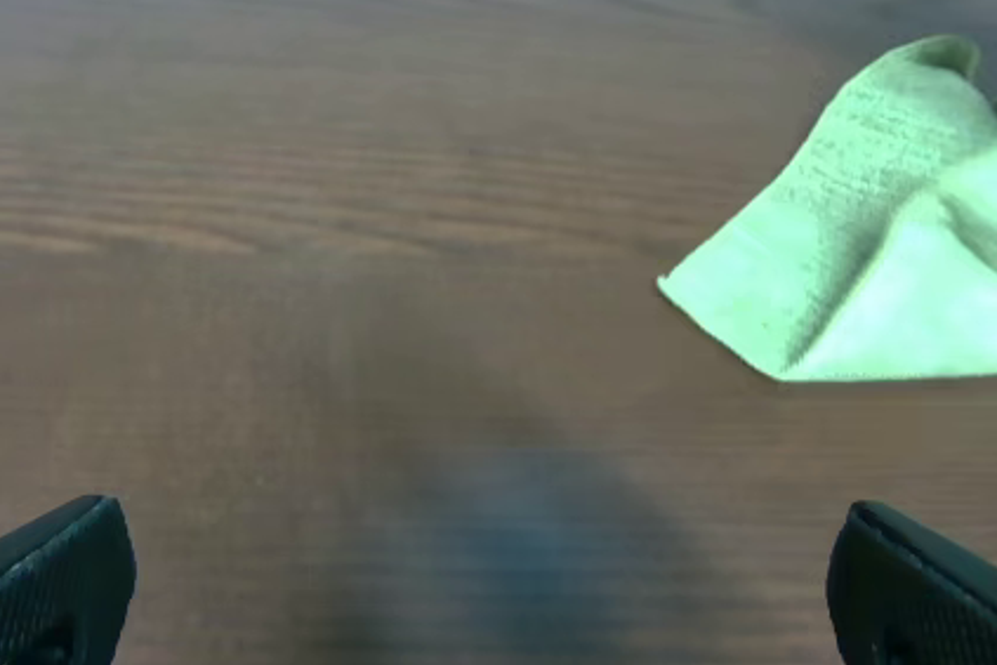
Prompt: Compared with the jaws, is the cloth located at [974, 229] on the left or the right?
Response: right

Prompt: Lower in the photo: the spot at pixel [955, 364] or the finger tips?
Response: the finger tips

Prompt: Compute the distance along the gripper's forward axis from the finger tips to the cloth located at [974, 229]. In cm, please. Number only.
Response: 21.4

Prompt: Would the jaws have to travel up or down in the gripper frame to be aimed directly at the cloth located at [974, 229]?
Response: down

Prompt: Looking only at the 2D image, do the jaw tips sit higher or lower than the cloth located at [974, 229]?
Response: lower

